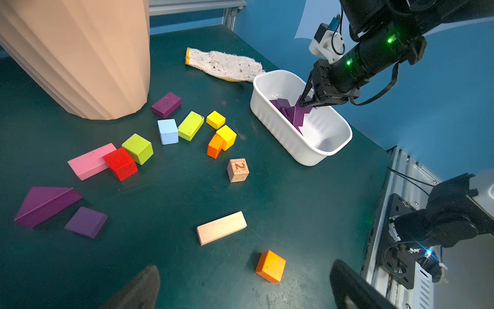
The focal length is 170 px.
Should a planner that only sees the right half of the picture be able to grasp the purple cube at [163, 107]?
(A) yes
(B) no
(B) no
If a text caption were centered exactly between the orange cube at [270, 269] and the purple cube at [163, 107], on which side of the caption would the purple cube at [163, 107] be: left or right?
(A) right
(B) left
(B) left
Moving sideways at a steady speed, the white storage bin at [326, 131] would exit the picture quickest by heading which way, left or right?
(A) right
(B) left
(A) right
